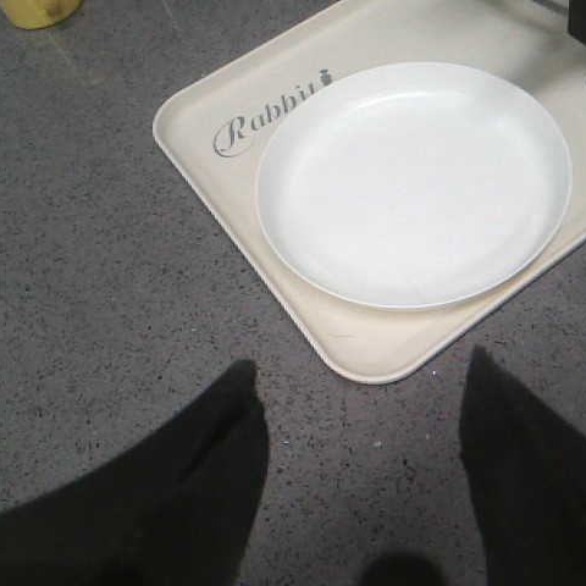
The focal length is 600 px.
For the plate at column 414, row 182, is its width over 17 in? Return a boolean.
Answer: false
